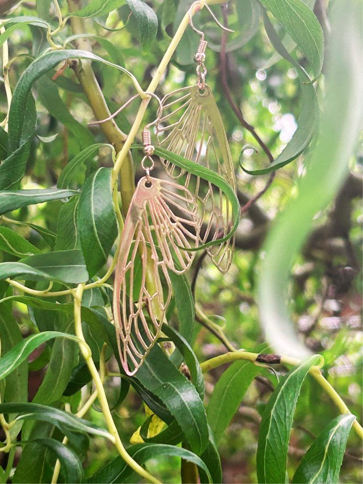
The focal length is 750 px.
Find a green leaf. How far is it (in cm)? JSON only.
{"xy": [304, 116], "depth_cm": 23.1}
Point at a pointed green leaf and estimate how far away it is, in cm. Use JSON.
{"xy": [279, 425], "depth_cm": 21.7}
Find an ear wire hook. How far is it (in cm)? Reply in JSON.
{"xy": [123, 108], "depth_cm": 20.5}
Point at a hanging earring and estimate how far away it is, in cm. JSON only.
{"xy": [151, 256], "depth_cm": 22.2}
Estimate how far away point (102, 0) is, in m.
0.222
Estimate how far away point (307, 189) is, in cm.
14.9
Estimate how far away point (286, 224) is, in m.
0.153
